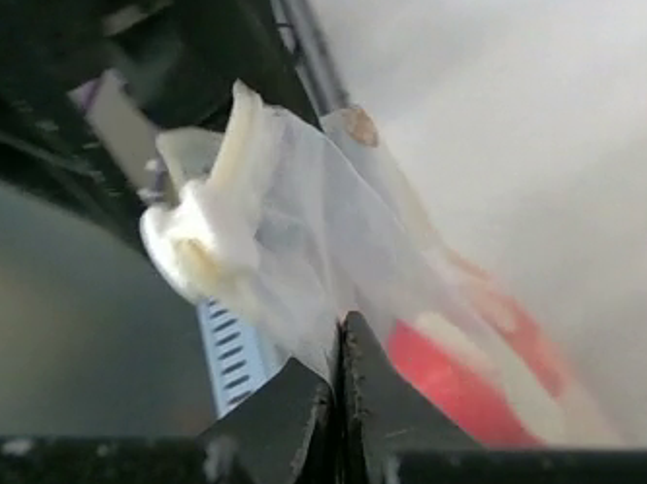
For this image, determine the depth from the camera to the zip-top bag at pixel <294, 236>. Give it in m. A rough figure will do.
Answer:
0.15 meters.
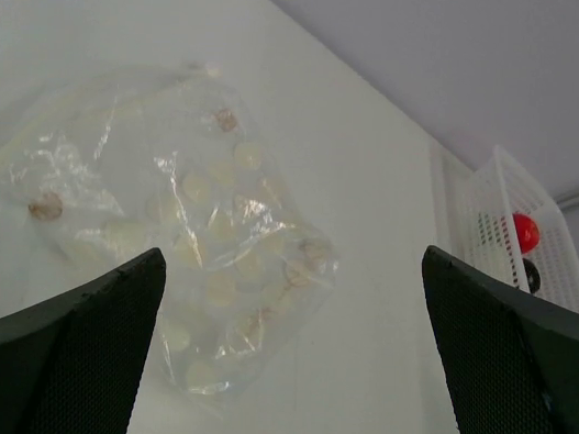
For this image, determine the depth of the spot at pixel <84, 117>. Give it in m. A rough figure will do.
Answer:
0.34 meters.
